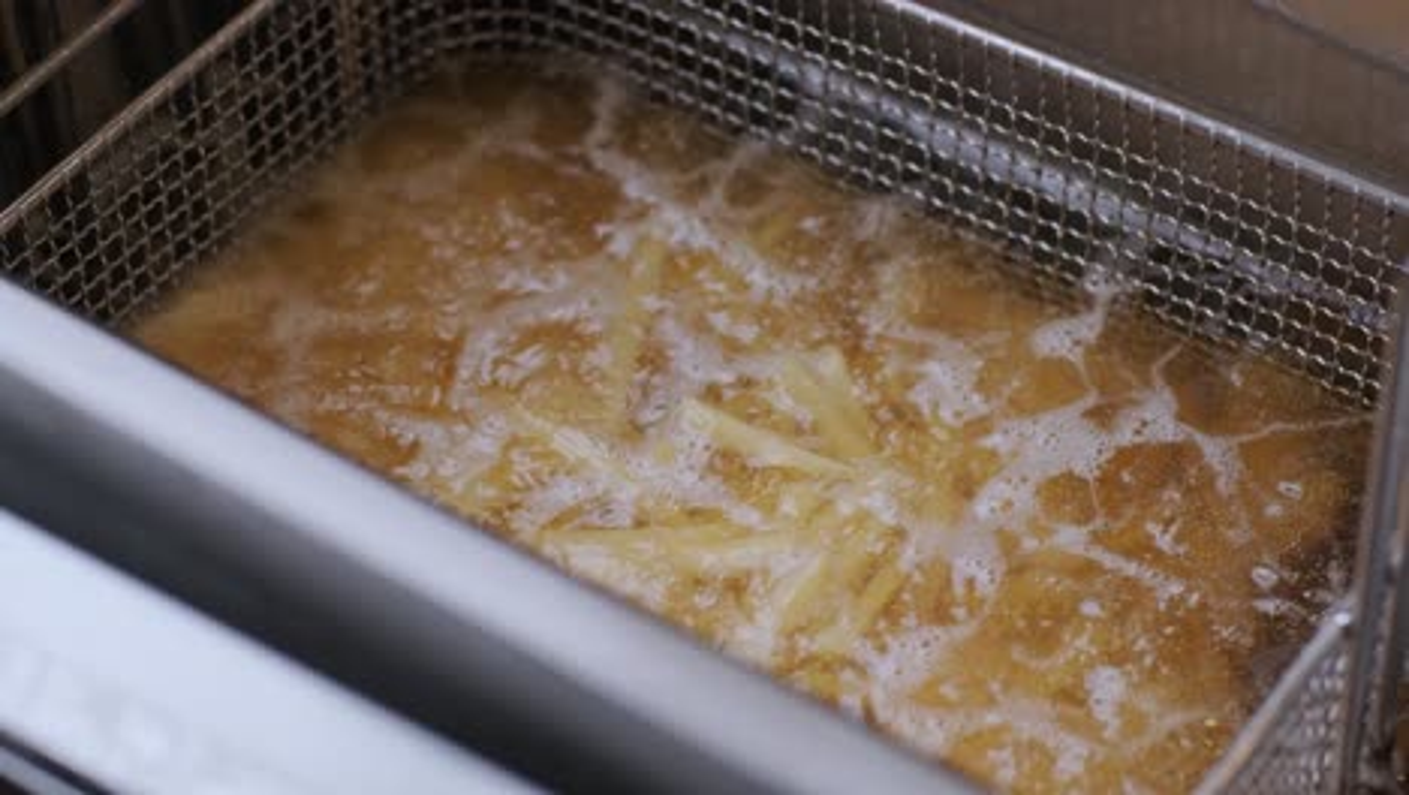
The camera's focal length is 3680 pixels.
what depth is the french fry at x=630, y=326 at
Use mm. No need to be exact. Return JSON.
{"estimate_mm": 1115}
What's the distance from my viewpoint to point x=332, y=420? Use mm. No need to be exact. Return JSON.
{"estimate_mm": 1094}
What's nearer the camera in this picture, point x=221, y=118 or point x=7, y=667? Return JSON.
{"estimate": "point x=7, y=667"}
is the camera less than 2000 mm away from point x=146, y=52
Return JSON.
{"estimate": true}
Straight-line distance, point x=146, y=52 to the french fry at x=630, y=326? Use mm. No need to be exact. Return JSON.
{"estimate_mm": 167}
